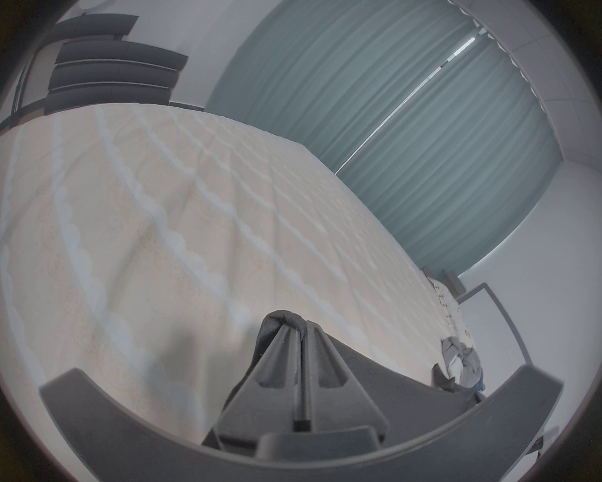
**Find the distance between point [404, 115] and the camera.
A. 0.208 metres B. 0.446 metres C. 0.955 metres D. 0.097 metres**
C.

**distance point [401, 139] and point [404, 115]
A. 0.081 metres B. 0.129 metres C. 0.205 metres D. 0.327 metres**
C.

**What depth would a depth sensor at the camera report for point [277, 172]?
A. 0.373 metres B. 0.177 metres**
A.

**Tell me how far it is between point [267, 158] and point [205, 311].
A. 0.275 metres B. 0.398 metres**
B.

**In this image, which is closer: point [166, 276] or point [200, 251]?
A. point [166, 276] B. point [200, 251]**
A.

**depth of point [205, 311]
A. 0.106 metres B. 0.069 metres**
A.

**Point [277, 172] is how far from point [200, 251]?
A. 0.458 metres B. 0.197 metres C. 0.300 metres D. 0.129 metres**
C.

